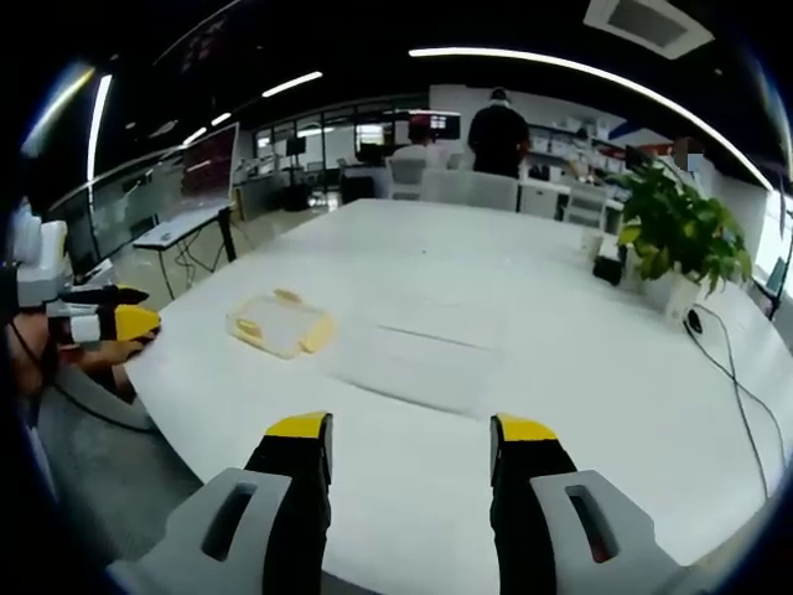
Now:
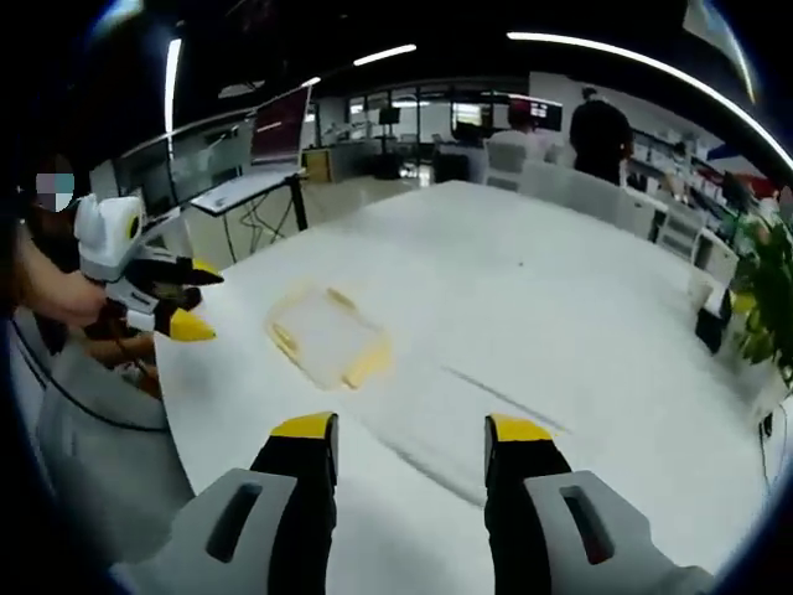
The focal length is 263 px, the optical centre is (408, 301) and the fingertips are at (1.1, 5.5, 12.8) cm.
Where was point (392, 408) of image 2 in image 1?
[345, 359]
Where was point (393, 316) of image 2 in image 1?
[331, 302]
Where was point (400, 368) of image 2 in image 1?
[345, 333]
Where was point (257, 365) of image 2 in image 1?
[226, 355]
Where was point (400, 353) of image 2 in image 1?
[343, 324]
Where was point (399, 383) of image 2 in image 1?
[346, 343]
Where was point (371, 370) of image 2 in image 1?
[323, 339]
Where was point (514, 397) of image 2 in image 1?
[443, 337]
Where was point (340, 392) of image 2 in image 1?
[301, 358]
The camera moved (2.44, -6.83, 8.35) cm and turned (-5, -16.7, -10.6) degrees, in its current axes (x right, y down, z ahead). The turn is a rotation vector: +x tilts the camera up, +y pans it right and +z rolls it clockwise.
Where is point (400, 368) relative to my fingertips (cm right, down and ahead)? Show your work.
In image 1: (345, 333)
Lens distortion: small
With the camera's turn undone = (345, 333) rotated by (5, 16.7, 10.6) degrees = (420, 305)
Disparity in y = 305 - 368 = -63 px
Pixels from centre = 305 - 301 = 4 px
Depth = (focal length · move down - pixels from centre · move ahead) / disparity = (263 · (-6.83) - 4 · 8.35) / (-63) = (-1796.29 - 33.4) / (-63) = -1829.69 / (-63) = 29.0 cm
Right of the camera ≈ -0.8 cm
Down from the camera ≈ 7.6 cm
From the fingertips = (right, down, depth) - fingertips = (-0.8, 7.6, 29.0) - (1.1, 5.5, 12.8) = (-1.9, 2.1, 16.2) cm
Between the fingers? no
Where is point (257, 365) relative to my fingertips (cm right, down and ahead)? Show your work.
In image 1: (226, 355)
Lens distortion: too large to triangulate
Depth ≈ 27.9 cm
Right of the camera ≈ -18.7 cm
Down from the camera ≈ 7.9 cm
From the fingertips = (right, down, depth) - fingertips = (-18.7, 7.9, 27.9) - (1.1, 5.5, 12.8) = (-19.8, 2.4, 15.1) cm
Between the fingers? no
